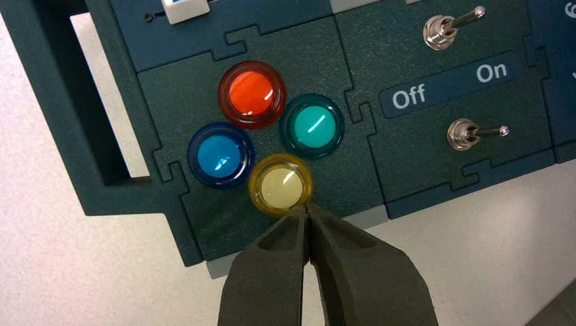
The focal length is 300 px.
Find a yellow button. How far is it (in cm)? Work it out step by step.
Position in the image: (280, 189)
Edge pixels: (250, 198), (309, 169)
Span in the image = sqrt((309 - 250)**2 + (198 - 169)**2) = 66 px
Real span ~ 3.3 cm
Distance = focal length * real span / span in the image = 300 * 3.3 / 66 = 15.0 cm
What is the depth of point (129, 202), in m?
0.15
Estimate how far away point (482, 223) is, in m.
0.26
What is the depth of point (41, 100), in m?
0.14
